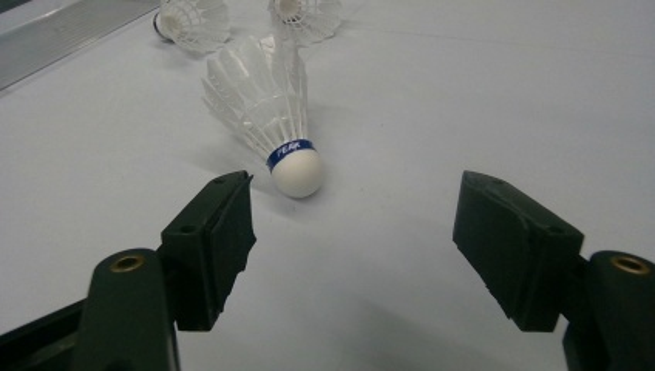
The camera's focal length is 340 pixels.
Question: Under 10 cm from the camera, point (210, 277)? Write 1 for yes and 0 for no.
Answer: 1

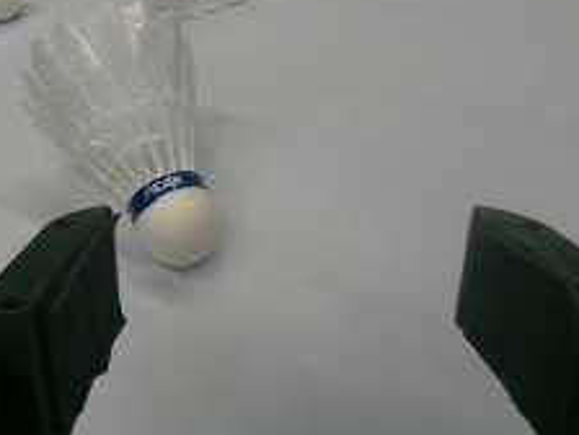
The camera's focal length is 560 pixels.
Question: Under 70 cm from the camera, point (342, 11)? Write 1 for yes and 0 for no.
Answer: 1

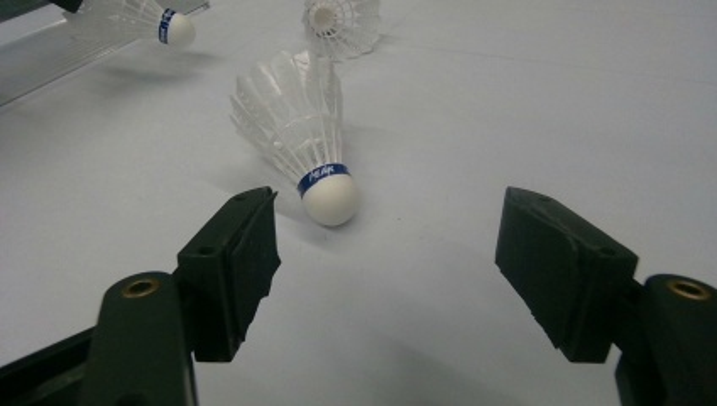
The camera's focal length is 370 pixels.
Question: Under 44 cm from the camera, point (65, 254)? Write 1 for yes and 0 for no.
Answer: 1

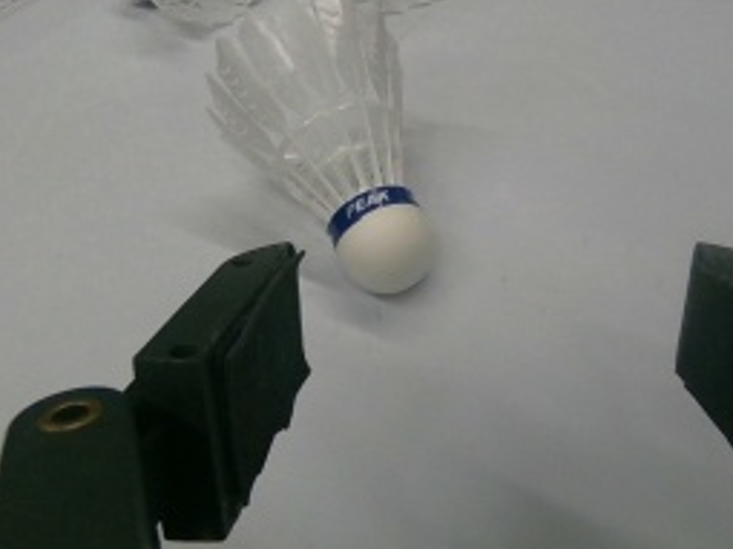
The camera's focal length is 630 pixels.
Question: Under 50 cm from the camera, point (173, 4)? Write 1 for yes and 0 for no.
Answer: 1

